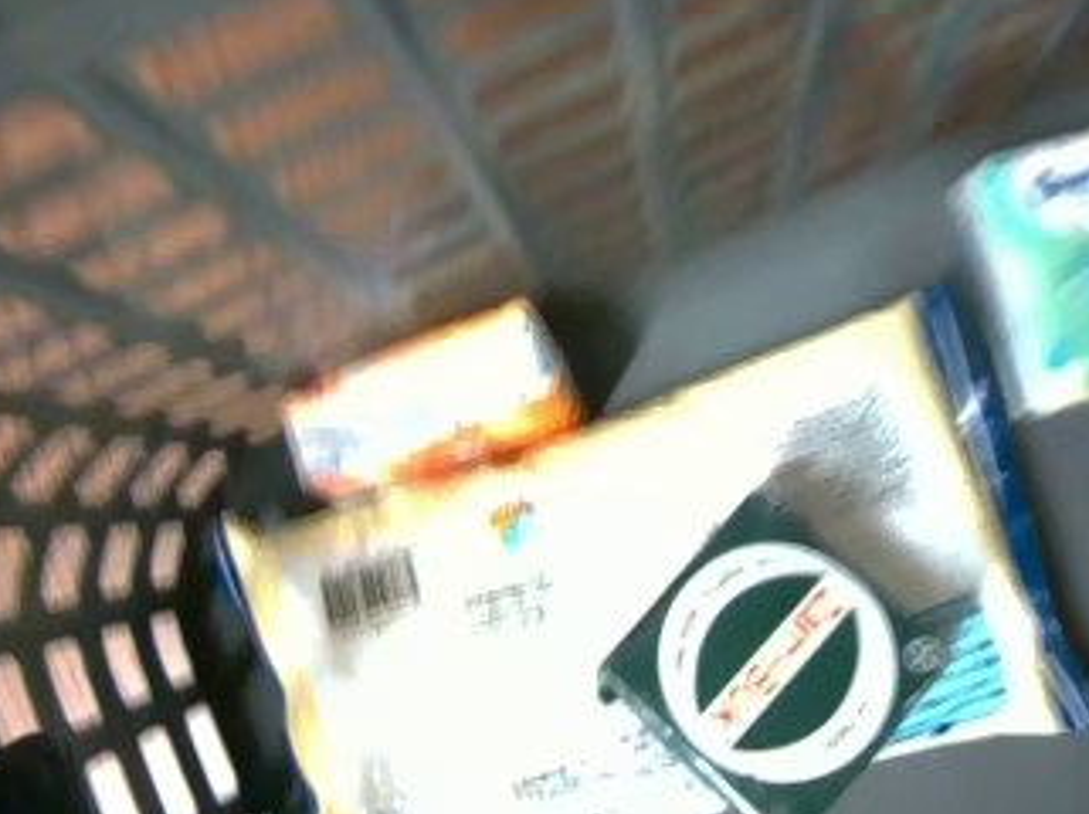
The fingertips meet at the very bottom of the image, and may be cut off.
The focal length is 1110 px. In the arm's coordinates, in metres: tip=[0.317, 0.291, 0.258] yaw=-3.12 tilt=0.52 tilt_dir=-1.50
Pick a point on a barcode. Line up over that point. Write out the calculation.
Barcode: at (371, 591)
Spot straight below the gripper: (632, 583)
Offset right in the picture ≈ -0.068 m
Offset up in the picture ≈ -0.003 m
Picture right, in the arm's axes = (cos(yaw), sin(yaw)) = (cos(-3.12), sin(-3.12)) = (-1.000, -0.022)
Picture up, in the arm's axes = (-sin(yaw), cos(yaw)) = (0.022, -1.000)
Move = offset right · picture right + offset up · picture up = -0.068 · (-1.000, -0.022) + (-0.003) · (0.022, -1.000) = (0.068, 0.004) m
New position = tip + move = (0.317, 0.291) + (0.068, 0.004) = (0.385, 0.295) m
Distance to move = √(0.068² + 0.004²) = 0.068 m
Lined up already (within 0.02 m)? 0.068 ≥ 0.02, so no
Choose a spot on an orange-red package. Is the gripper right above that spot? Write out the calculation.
Orange-red package: at (446, 405)
Spot straight below the gripper: (632, 583)
Offset right in the picture ≈ -0.048 m
Offset up in the picture ≈ 0.046 m
Picture right, in the arm's axes = (cos(yaw), sin(yaw)) = (cos(-3.12), sin(-3.12)) = (-1.000, -0.022)
Picture up, in the arm's axes = (-sin(yaw), cos(yaw)) = (0.022, -1.000)
Move = offset right · picture right + offset up · picture up = -0.048 · (-1.000, -0.022) + 0.046 · (0.022, -1.000) = (0.049, -0.045) m
New position = tip + move = (0.317, 0.291) + (0.049, -0.045) = (0.366, 0.246) m
Distance to move = √(0.049² + (-0.045)²) = 0.067 m
Lined up (within 0.02 m)? 0.067 ≥ 0.02, so no
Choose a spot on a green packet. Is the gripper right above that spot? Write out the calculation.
Green packet: at (1063, 201)
Spot straight below the gripper: (632, 583)
Offset right in the picture ≈ 0.120 m
Offset up in the picture ≈ 0.107 m
Picture right, in the arm's axes = (cos(yaw), sin(yaw)) = (cos(-3.12), sin(-3.12)) = (-1.000, -0.022)
Picture up, in the arm's axes = (-sin(yaw), cos(yaw)) = (0.022, -1.000)
Move = offset right · picture right + offset up · picture up = 0.120 · (-1.000, -0.022) + 0.107 · (0.022, -1.000) = (-0.118, -0.110) m
New position = tip + move = (0.317, 0.291) + (-0.118, -0.110) = (0.199, 0.181) m
Distance to move = √((-0.118)² + (-0.110)²) = 0.161 m
Lined up (within 0.02 m)? 0.161 ≥ 0.02, so no
